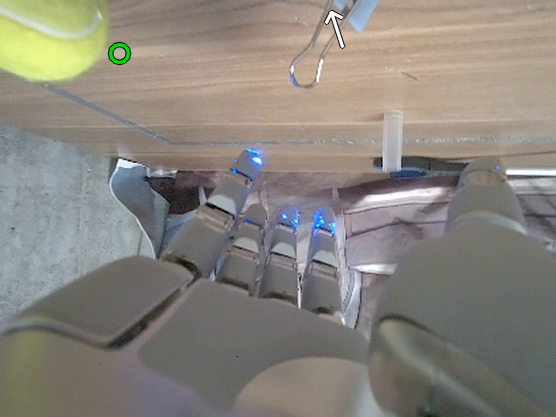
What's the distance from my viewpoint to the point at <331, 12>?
19.6 cm
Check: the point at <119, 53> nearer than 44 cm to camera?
yes
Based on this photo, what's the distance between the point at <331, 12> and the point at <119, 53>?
18.3 cm
